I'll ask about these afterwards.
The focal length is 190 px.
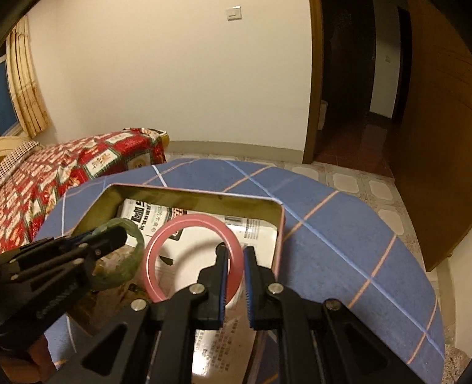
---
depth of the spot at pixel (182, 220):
0.14 meters
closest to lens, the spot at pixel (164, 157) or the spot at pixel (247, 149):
the spot at pixel (164, 157)
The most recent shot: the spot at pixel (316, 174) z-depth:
1.21 meters
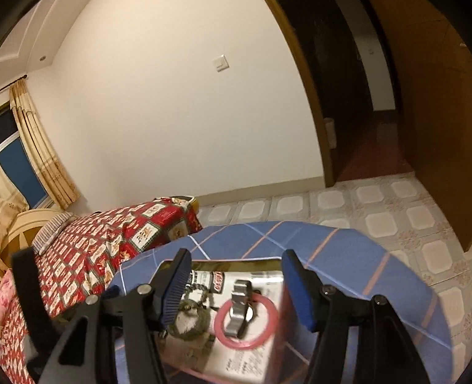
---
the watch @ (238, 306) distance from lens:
0.19 meters
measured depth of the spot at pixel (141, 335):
0.05 meters
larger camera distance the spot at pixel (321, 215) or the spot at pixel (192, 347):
the spot at pixel (321, 215)
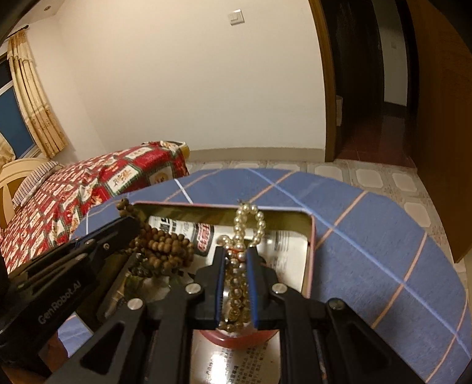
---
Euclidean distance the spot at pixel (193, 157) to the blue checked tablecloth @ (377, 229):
1.58 meters
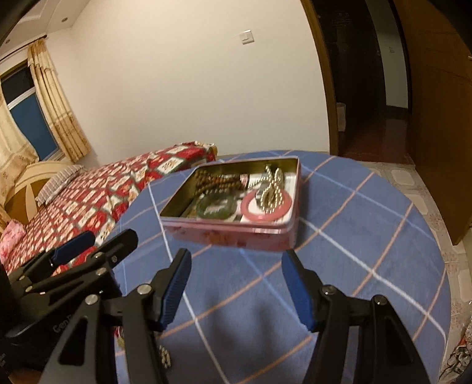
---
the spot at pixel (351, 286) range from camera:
0.15 meters
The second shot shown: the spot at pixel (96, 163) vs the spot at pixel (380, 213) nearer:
the spot at pixel (380, 213)
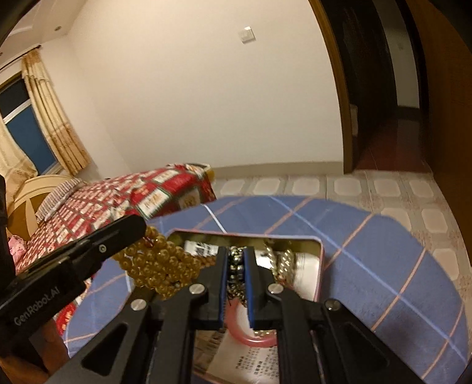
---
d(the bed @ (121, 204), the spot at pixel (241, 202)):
0.39 meters
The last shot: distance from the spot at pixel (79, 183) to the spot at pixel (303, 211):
1.94 meters
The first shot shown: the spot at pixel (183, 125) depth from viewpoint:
1.37 meters
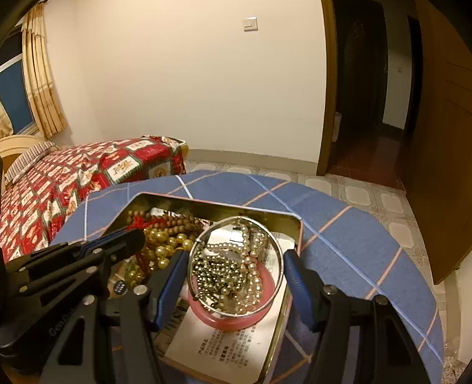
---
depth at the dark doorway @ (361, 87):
1.85 meters
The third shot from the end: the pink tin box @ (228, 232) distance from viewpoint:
0.22 meters
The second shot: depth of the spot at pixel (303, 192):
1.37 meters
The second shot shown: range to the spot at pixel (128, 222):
0.57 meters
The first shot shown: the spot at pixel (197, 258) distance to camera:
0.16 meters
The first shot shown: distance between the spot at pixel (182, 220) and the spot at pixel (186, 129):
1.39 meters
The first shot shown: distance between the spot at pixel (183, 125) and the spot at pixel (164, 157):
0.96 meters
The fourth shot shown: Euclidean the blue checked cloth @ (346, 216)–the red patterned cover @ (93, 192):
0.92 meters
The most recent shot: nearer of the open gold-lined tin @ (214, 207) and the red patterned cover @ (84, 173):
the open gold-lined tin
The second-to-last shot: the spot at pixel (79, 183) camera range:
1.34 meters
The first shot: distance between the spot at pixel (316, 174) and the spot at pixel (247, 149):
0.53 meters
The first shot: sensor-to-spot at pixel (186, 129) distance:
1.39 meters
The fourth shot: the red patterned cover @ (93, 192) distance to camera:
0.68 meters
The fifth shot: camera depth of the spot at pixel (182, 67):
1.12 meters
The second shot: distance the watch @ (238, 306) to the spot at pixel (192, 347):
0.09 meters
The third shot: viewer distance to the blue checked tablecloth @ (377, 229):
0.14 meters
